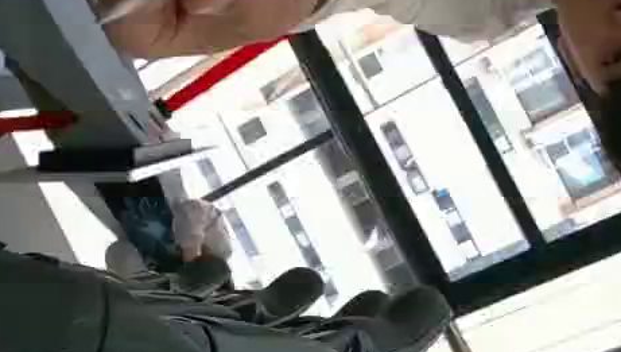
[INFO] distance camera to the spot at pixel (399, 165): 3.42 metres
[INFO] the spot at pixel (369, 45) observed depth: 3.41 metres
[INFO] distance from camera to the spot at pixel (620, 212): 3.12 metres
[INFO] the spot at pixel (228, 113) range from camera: 3.83 metres
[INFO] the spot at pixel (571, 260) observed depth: 3.21 metres
